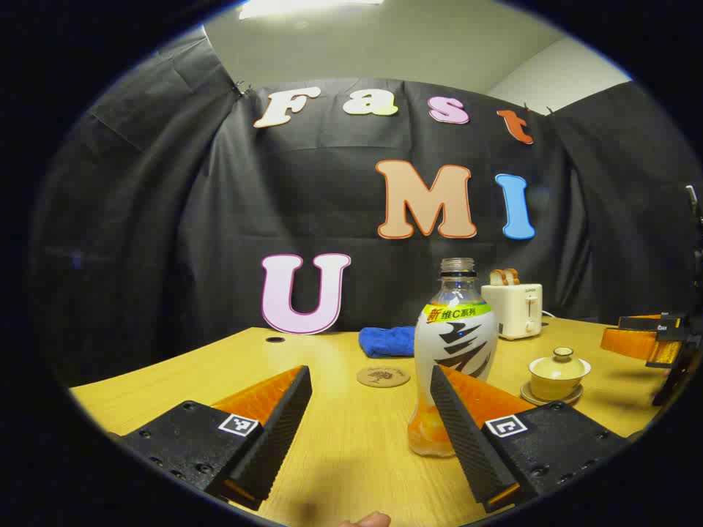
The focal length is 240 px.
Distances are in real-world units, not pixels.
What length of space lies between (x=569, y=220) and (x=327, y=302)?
109.1 centimetres

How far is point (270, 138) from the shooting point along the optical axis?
2.531 feet

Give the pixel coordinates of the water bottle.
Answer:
(454, 344)

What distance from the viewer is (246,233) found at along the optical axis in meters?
0.760

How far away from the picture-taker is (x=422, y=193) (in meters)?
0.726

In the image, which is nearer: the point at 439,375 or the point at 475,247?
the point at 439,375

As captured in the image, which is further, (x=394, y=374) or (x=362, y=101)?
(x=362, y=101)

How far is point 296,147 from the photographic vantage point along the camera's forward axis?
2.498 feet

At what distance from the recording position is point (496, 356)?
15.19 inches

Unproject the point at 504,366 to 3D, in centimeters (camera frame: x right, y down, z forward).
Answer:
(28.2, 21.9, 32.8)

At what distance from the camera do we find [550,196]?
27.47 inches

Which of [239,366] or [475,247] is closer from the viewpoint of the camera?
[239,366]

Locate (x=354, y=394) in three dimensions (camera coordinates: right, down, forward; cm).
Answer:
(0.0, 21.9, 29.5)

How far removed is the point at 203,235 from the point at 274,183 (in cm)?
35.5

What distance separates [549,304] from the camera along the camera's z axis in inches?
26.39

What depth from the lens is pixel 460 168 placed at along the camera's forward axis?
0.721 m

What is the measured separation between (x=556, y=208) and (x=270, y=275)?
1187mm

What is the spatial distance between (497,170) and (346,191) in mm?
601
